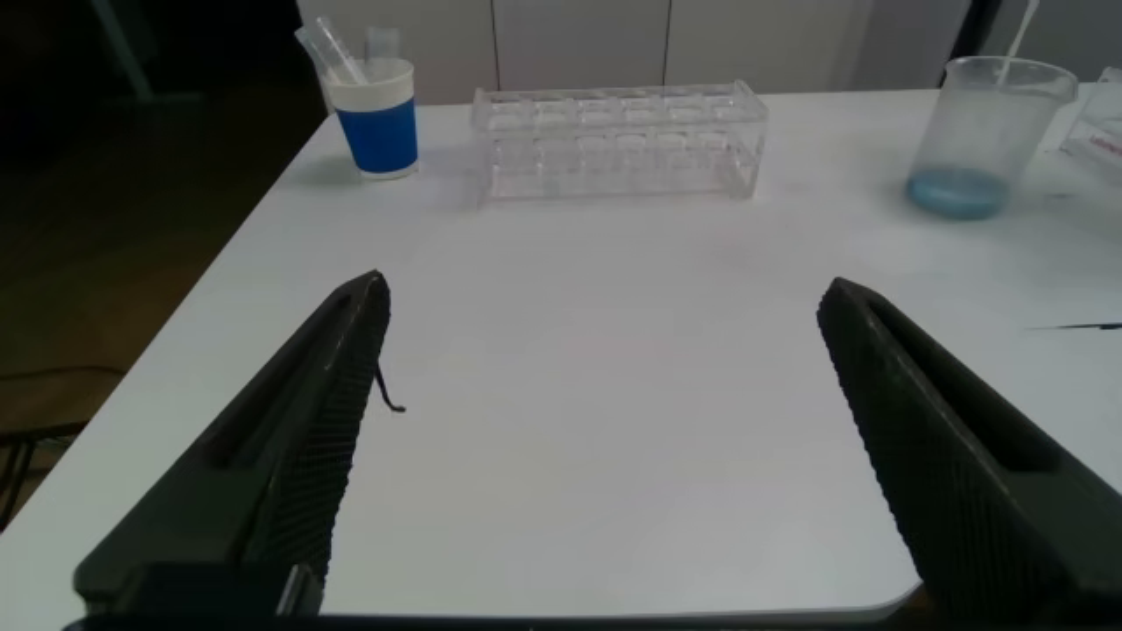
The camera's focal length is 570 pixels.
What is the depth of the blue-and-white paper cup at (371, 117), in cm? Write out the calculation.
Physical size ≈ 10.2 cm
Opposite edges: (369, 64), (375, 178)
Size in pixels = sqrt((375 - 369)^2 + (178 - 64)^2) = 114 px
Distance from the camera = focal length * physical size / size in pixels = 570 * 10.2 / 114 = 51.0 cm
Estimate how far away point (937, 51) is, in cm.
118.0
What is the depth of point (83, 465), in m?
0.296
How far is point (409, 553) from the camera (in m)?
0.255
